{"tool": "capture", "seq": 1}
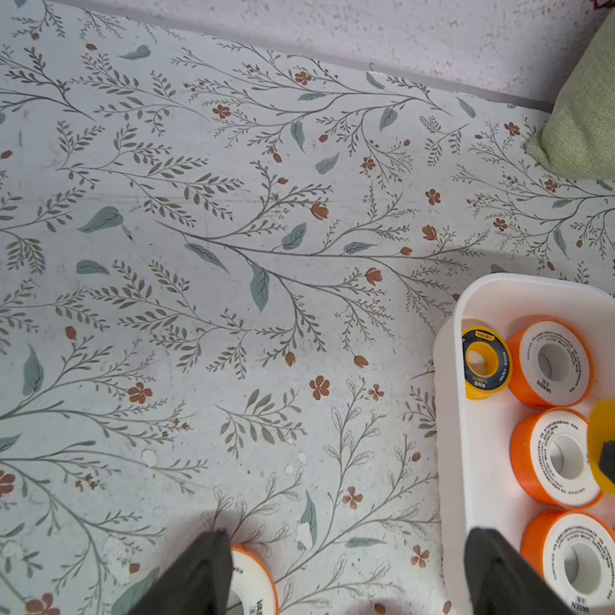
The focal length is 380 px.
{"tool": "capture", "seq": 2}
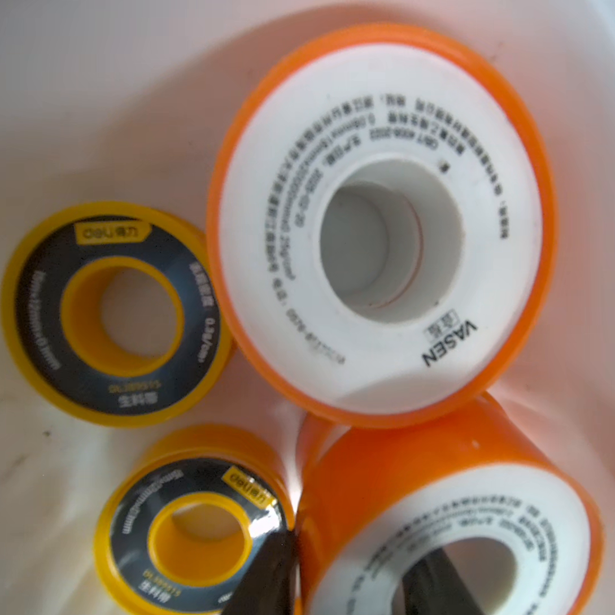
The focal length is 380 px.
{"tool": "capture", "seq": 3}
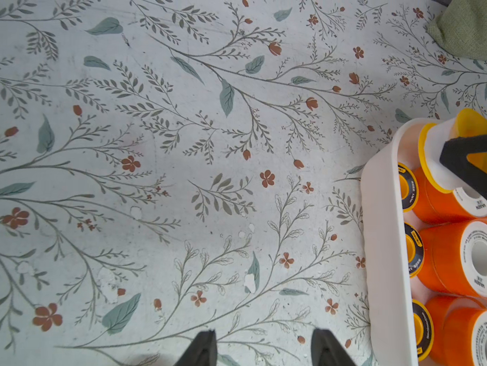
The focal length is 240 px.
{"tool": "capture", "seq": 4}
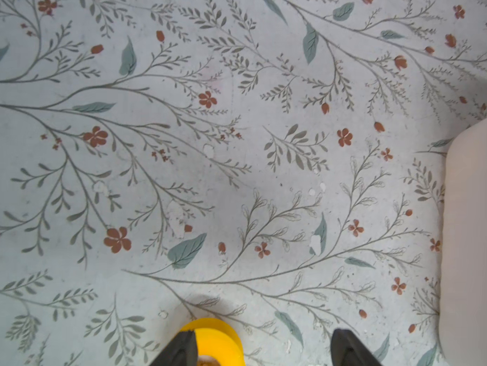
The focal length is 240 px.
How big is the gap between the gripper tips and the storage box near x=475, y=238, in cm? 18.1
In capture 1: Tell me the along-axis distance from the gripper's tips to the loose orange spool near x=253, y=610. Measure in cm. 6.8
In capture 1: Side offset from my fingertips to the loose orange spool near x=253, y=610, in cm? left 6.2
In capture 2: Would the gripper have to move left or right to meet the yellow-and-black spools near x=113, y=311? left
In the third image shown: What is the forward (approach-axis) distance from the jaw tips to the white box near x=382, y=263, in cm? 10.7
